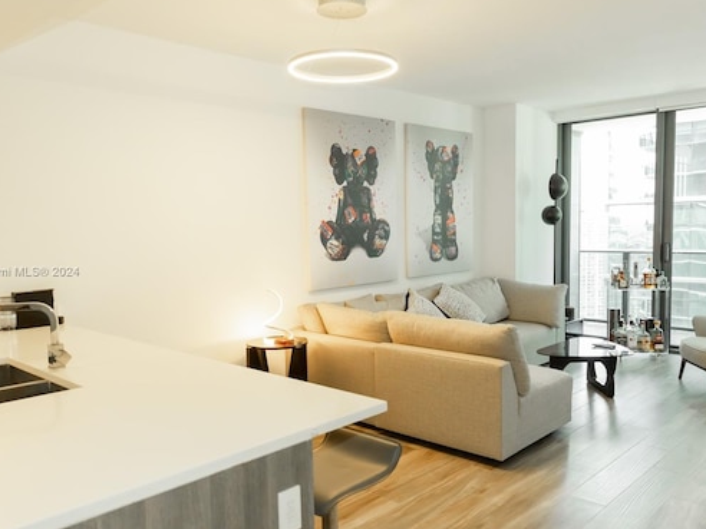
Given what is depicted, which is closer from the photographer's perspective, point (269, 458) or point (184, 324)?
point (269, 458)

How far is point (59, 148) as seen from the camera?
334 centimetres

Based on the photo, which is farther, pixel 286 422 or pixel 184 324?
pixel 184 324

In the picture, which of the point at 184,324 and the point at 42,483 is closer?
the point at 42,483

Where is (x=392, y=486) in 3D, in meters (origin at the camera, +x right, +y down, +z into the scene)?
(0.21, 1.19, 3.22)

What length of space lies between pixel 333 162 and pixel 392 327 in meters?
1.58

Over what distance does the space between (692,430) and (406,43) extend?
3.15 meters

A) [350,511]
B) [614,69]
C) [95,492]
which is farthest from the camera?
[614,69]

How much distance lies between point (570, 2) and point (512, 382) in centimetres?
212

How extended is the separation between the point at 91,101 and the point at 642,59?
3.89 m

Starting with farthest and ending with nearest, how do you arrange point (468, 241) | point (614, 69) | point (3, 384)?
1. point (468, 241)
2. point (614, 69)
3. point (3, 384)

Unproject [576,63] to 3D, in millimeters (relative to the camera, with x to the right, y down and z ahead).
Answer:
(1714, -1543, 4665)

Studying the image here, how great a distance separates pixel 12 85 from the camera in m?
3.17

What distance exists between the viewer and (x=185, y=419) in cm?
160

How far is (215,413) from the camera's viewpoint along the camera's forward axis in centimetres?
165

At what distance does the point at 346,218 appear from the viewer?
16.3 ft

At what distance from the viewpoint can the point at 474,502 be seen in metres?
3.01

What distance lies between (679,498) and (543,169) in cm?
442

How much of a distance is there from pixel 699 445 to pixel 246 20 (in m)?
3.71

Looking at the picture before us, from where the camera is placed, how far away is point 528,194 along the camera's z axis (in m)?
6.55

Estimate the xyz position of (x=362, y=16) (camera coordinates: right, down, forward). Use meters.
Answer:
(0.05, -1.40, 3.43)

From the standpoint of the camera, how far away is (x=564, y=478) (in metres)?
3.27

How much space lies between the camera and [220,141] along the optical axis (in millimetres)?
4092
